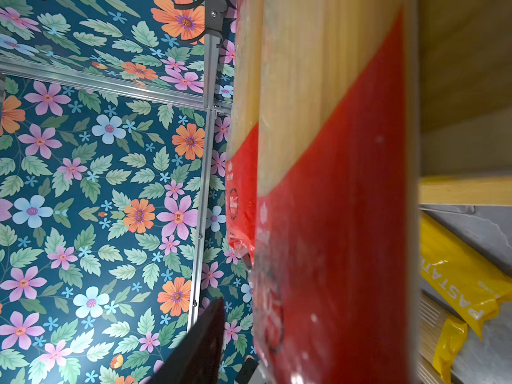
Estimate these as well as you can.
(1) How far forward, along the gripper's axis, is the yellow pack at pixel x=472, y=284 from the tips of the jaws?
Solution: 14.3 cm
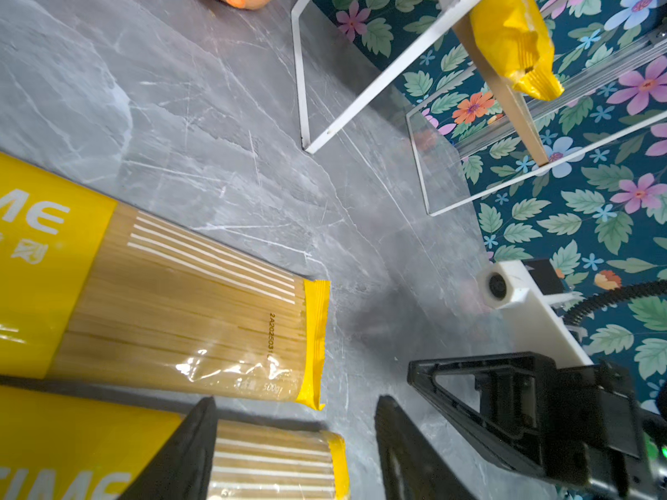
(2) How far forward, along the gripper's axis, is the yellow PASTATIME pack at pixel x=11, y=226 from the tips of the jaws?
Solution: 4.5 cm
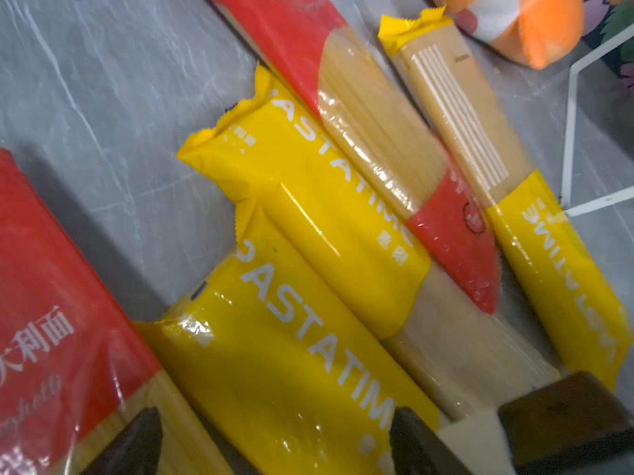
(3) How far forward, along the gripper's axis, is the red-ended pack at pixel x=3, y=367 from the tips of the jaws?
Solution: 1.7 cm
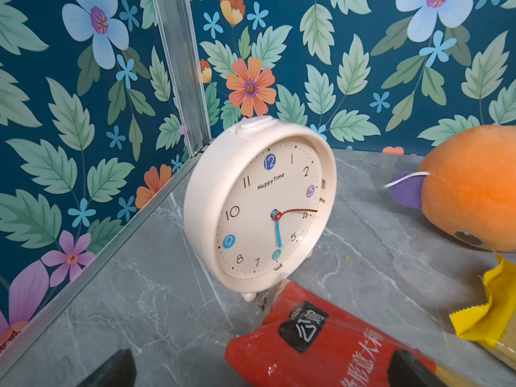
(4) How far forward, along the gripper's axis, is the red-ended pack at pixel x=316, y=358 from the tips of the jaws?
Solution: 3.7 cm
